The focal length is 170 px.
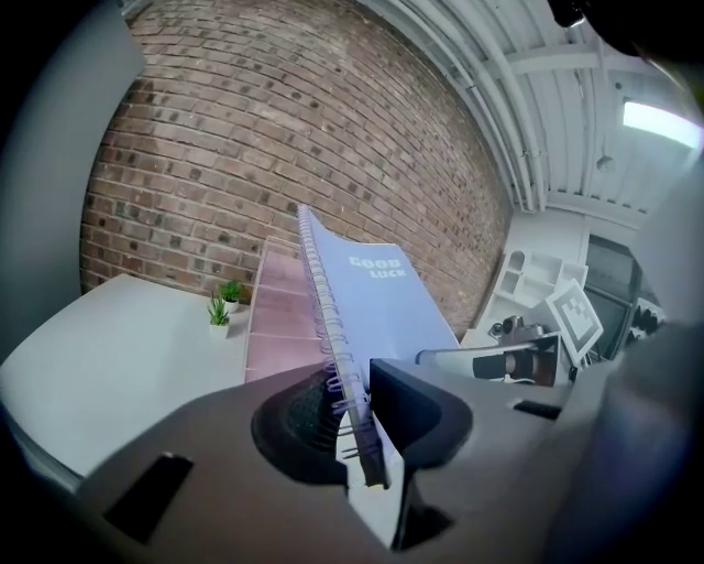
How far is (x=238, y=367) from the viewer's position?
1.007 feet

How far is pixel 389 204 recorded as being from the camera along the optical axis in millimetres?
743

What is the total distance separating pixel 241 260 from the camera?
523 millimetres

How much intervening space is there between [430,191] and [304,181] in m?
0.708

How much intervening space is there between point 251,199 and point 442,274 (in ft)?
4.083

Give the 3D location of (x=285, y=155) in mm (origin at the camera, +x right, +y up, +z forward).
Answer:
(-238, 431, 476)

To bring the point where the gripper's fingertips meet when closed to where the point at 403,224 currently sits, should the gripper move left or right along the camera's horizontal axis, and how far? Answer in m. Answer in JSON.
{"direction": "right", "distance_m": 0.248}

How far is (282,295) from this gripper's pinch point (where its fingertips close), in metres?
0.173

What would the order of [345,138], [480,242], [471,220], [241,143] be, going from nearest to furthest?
1. [241,143]
2. [345,138]
3. [471,220]
4. [480,242]

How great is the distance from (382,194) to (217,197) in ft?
2.151

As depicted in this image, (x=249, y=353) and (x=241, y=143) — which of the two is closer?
(x=249, y=353)

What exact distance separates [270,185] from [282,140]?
0.170m

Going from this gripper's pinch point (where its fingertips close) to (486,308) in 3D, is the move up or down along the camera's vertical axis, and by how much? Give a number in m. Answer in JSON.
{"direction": "down", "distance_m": 0.321}

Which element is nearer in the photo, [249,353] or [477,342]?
[249,353]

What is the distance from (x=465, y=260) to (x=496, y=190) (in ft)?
3.059

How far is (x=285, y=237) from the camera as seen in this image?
0.575m

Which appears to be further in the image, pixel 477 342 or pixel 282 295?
pixel 477 342

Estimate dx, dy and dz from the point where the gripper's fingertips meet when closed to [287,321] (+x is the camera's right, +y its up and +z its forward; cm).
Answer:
(-11.5, -1.5, 14.5)

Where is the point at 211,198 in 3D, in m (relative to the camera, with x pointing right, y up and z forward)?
(-0.463, 0.263, 0.412)

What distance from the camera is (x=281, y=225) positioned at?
55.5 cm

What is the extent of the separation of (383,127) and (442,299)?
124.9cm

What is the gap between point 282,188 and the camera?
1.684 feet

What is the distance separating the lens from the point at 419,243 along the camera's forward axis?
0.928 metres

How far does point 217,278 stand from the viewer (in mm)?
495

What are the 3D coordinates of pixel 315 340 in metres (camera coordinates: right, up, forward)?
(-0.069, -0.111, 0.283)

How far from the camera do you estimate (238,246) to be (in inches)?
19.82

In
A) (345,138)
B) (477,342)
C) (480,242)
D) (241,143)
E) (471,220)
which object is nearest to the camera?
(241,143)
